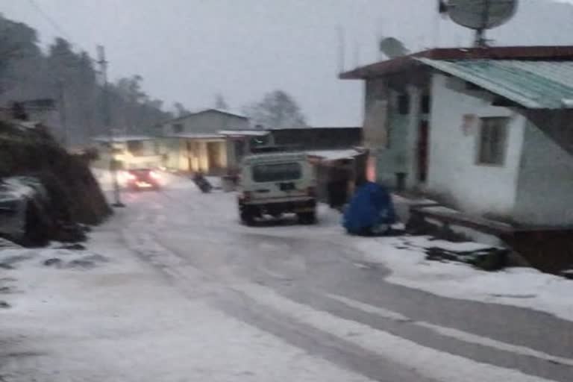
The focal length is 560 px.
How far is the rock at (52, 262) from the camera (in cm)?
1014.5
